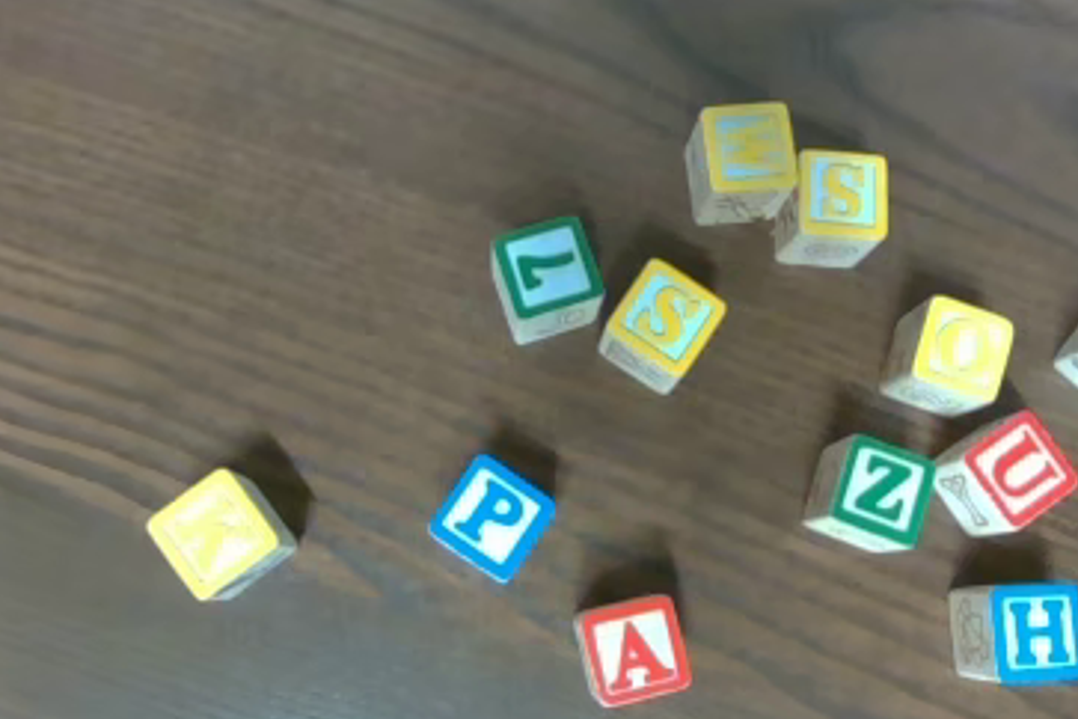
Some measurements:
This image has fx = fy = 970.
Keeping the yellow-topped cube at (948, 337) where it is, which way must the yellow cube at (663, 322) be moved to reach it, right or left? right
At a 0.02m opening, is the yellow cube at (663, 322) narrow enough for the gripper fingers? No.
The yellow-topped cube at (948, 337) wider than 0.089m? No.
